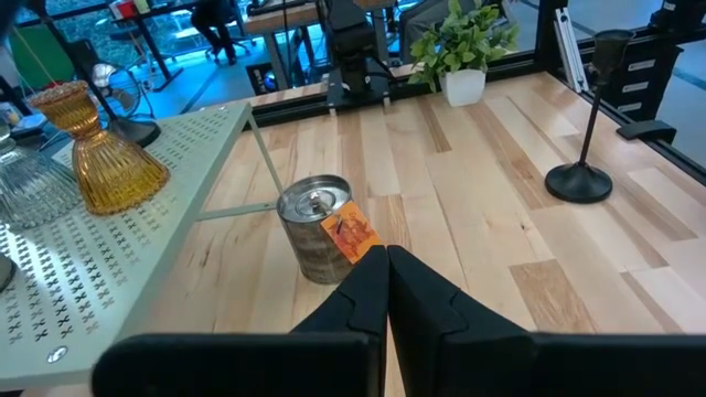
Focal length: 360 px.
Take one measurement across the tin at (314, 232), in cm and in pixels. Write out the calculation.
Real size: about 11.3 cm
Opposite edges: (314, 175), (314, 281)
Size in the image = 281 - 175 = 106 px
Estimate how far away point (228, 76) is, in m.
3.69
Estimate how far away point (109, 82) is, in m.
3.52
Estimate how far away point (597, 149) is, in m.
0.47
